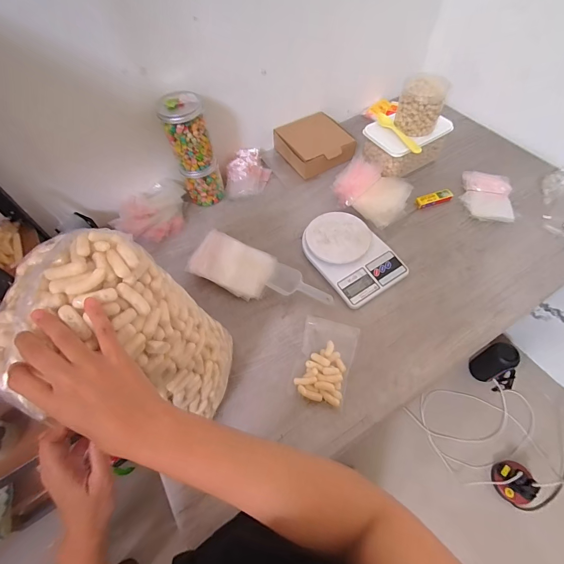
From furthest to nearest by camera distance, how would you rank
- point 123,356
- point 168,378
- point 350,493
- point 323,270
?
1. point 323,270
2. point 168,378
3. point 123,356
4. point 350,493

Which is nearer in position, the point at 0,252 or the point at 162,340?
the point at 162,340

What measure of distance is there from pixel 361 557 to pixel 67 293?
326mm

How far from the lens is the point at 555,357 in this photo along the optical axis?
3.861ft

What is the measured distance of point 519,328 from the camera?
1250mm

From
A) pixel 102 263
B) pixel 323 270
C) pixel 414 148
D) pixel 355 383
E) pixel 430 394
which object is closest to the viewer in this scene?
pixel 102 263

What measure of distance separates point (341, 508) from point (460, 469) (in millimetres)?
1250

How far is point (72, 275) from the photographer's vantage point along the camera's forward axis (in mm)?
306

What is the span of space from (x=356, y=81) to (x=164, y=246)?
2.435 ft

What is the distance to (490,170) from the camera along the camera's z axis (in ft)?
2.73

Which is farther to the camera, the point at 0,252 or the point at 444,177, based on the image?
the point at 444,177

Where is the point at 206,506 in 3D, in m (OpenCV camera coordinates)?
(-0.113, 0.336, 0.482)

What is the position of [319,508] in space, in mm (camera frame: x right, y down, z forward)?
(29, 175, 249)

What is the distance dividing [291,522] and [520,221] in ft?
2.64

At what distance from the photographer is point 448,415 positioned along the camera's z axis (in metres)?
1.33

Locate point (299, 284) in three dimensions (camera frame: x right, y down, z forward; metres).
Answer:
(0.035, 0.005, 0.657)

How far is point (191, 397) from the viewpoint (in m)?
0.43

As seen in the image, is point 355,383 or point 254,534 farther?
point 355,383

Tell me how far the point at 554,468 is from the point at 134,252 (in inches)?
62.41

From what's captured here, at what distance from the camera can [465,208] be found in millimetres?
762

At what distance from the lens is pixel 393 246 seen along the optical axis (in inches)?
28.37

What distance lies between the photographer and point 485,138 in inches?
33.65

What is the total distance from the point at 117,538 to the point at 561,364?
1.68 metres
